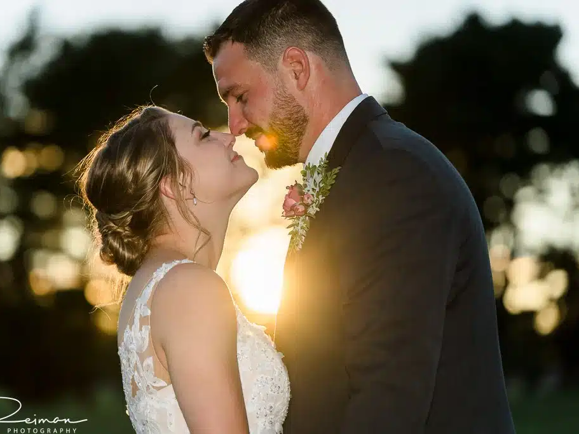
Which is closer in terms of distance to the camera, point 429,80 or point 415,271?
point 415,271

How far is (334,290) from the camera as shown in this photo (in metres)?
3.03

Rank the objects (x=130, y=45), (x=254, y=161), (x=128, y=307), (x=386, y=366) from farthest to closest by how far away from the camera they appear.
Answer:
(x=130, y=45) > (x=254, y=161) > (x=128, y=307) > (x=386, y=366)

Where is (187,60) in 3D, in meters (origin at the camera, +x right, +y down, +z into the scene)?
(-4.37, -6.72, 32.19)

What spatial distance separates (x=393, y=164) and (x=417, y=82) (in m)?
33.0

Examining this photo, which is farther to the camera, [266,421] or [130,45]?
[130,45]

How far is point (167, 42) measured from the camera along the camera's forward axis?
1276 inches

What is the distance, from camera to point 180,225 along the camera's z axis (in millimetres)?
3982

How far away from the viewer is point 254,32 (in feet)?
12.4

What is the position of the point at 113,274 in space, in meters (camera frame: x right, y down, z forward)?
(-1.03, 0.33, 4.37)

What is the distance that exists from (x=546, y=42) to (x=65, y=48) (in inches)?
836

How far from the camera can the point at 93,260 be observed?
4.22m

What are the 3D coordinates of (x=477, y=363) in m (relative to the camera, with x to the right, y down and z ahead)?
(0.76, 0.59, 3.03)

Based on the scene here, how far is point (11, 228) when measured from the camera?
30014 mm

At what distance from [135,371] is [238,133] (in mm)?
1353

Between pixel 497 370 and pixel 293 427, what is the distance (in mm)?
929

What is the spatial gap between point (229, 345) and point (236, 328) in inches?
10.0

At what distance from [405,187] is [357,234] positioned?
0.26m

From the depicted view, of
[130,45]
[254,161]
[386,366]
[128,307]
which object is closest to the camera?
[386,366]

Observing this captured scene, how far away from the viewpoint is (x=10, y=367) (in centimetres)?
3019

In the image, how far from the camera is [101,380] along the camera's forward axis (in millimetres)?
29806

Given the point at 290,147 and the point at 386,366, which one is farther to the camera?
the point at 290,147

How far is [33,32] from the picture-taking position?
29.9 meters
